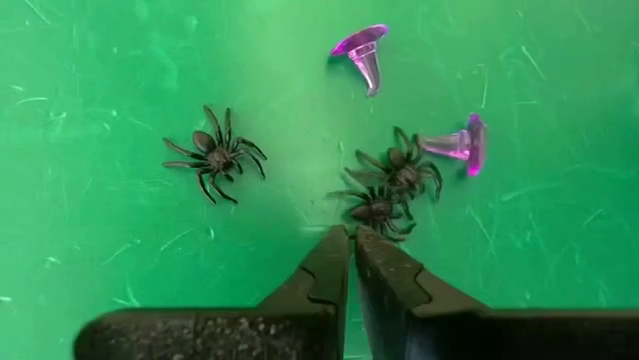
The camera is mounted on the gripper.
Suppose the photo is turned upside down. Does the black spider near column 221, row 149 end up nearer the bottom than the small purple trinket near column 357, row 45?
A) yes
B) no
B)
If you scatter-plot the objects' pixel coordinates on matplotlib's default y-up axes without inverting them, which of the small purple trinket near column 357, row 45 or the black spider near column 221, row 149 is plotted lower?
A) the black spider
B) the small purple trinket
B)
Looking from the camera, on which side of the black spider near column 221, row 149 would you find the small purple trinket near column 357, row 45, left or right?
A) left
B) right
B)
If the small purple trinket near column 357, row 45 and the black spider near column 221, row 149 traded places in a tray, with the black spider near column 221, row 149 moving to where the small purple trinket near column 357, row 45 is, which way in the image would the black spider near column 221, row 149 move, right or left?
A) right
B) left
A)
